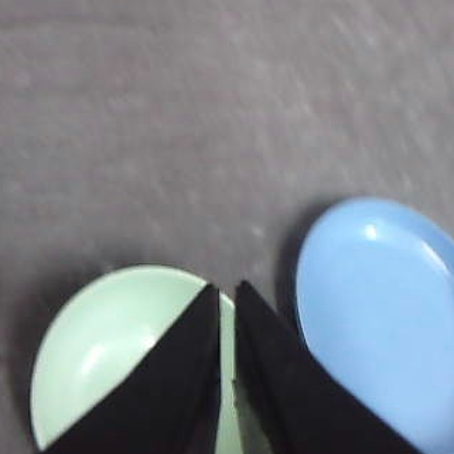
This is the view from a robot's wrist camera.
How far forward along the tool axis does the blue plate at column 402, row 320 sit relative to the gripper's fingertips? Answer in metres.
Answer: 0.324 metres more.
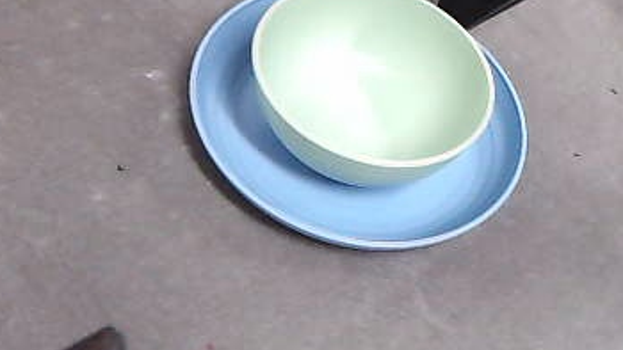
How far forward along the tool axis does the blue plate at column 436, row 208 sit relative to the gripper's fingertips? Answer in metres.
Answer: 0.317 metres more.
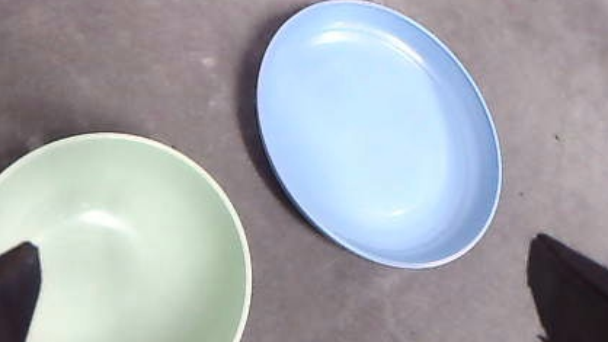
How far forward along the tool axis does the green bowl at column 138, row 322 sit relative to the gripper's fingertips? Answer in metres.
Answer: 0.179 metres more.
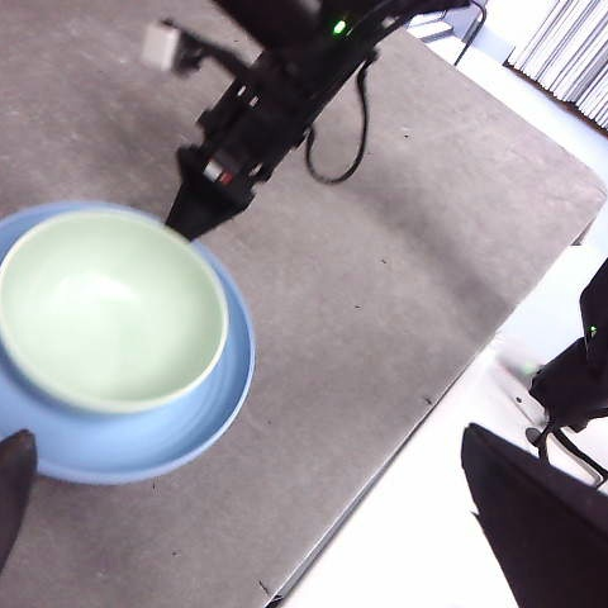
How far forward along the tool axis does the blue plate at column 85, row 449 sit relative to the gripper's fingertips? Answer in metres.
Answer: 0.200 metres more.
